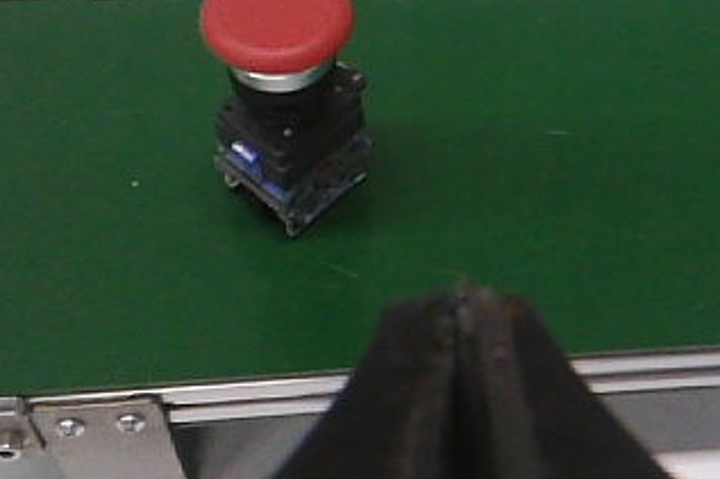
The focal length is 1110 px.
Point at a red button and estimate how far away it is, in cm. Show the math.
Pixel: (278, 19)
Edge pixels: (203, 18), (353, 18)
Apparent span = 353 - 203 = 150 px
Real span ≈ 3.7 cm
Distance = focal length · real span / apparent span = 1110 · 3.7 / 150 = 27.4 cm
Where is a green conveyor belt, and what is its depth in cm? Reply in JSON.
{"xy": [677, 157], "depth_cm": 34.6}
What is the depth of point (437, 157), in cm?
34.4
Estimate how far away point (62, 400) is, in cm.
29.0
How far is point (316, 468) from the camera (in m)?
0.081
